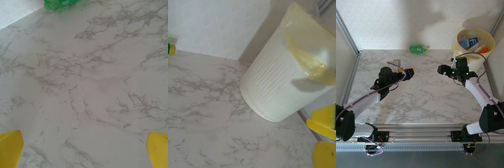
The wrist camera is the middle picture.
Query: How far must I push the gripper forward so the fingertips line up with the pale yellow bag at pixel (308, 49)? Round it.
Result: ~12 inches
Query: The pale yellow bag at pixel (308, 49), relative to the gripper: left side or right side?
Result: right
